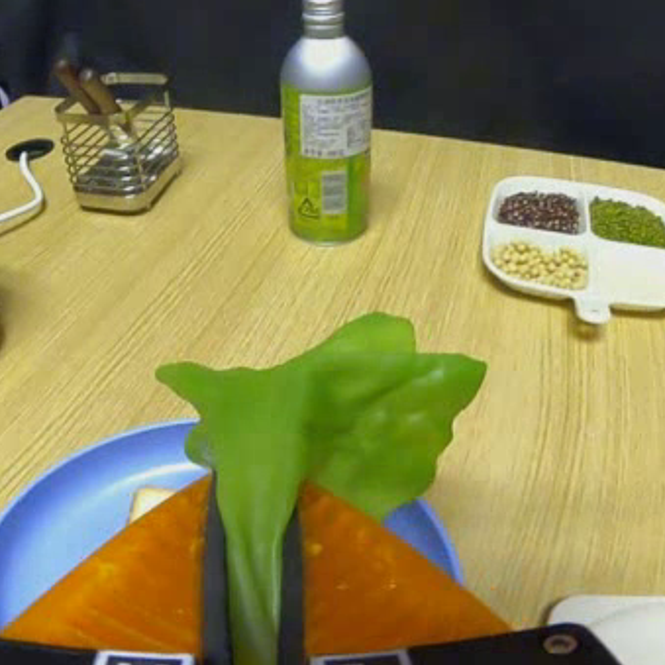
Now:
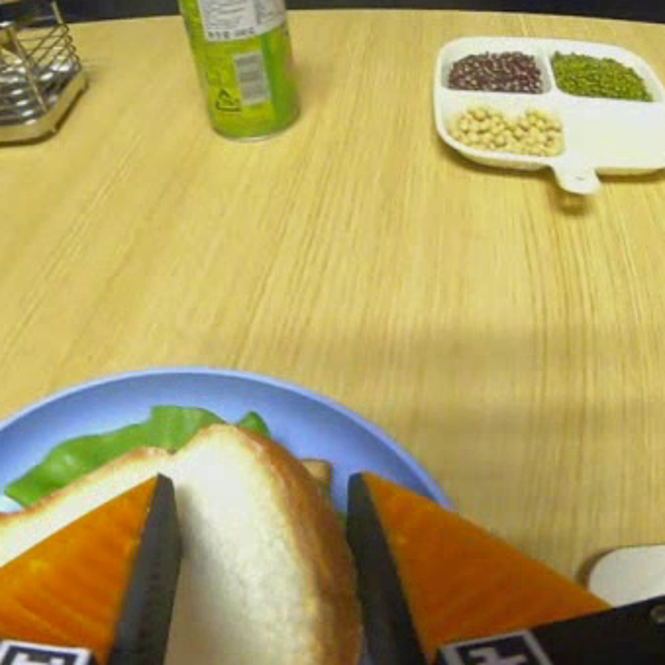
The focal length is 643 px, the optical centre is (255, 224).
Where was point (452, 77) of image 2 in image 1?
[502, 211]
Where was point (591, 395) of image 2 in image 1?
[575, 480]
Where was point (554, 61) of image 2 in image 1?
[592, 206]
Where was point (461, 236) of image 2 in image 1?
[490, 347]
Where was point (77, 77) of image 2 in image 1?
[175, 161]
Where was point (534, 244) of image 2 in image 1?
[549, 359]
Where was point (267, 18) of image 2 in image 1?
[356, 143]
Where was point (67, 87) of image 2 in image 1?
[166, 169]
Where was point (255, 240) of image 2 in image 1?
[318, 328]
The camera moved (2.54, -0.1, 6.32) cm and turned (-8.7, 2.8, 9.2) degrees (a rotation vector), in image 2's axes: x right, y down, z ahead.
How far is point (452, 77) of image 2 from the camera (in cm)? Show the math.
Same point in image 1: (502, 211)
Lens distortion: too large to triangulate
Estimated depth: about 41.4 cm
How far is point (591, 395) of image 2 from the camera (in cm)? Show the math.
Same point in image 1: (575, 480)
Lens distortion: too large to triangulate
Estimated depth: about 22.5 cm
